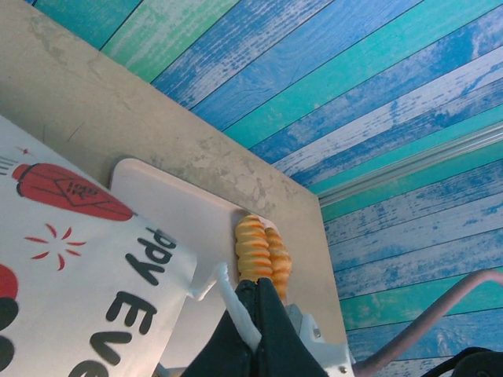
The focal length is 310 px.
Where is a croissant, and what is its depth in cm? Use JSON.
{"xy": [254, 262], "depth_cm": 51.6}
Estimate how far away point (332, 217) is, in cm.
97.9
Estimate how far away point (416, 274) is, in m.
0.770
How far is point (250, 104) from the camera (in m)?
0.629
